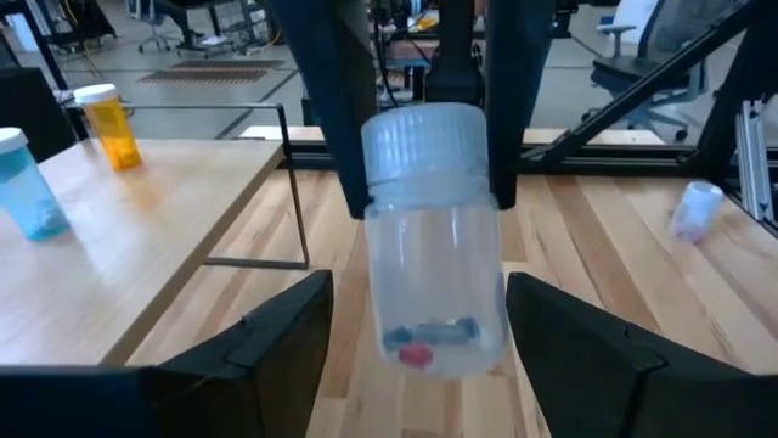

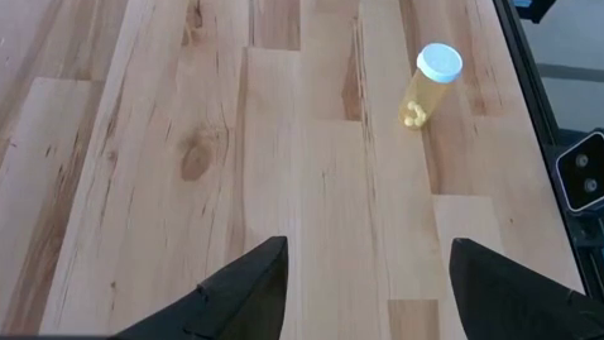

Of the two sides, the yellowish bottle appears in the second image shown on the right.
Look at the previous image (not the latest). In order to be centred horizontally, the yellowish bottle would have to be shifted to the right.
